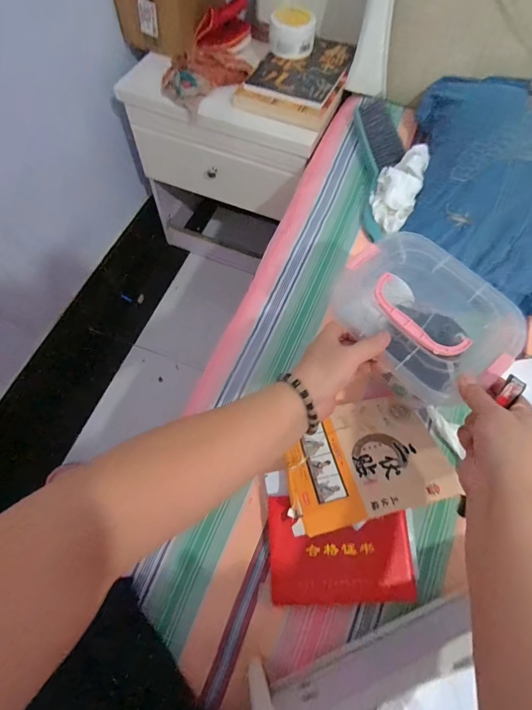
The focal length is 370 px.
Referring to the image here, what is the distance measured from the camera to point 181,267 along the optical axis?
117.7cm

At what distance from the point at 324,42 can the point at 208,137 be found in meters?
0.340

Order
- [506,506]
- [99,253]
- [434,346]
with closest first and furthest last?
[506,506] < [434,346] < [99,253]

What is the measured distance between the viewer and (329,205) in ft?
2.180

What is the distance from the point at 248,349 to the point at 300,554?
282 mm

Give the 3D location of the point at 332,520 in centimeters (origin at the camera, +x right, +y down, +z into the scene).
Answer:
(7.2, 17.7, 39.4)

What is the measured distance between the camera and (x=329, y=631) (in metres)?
0.402

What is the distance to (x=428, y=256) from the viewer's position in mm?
419

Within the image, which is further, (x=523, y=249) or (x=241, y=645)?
(x=523, y=249)

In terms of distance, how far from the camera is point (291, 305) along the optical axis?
58.3 cm

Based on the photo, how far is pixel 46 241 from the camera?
0.900 meters

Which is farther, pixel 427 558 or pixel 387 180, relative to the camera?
pixel 387 180

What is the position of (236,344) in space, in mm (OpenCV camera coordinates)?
(-45, -16, 566)

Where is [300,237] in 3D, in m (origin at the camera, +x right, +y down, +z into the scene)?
(0.059, -0.205, 0.640)

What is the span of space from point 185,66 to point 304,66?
248 mm

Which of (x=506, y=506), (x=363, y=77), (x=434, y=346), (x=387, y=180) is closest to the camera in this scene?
(x=506, y=506)

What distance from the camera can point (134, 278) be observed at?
111.2 cm

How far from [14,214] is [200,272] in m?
0.476

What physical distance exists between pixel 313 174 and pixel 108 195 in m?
0.619

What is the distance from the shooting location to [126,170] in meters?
1.033

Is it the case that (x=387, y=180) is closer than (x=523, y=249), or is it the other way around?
(x=523, y=249)

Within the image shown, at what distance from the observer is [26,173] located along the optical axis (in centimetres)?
79.0

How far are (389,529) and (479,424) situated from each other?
17.4 cm
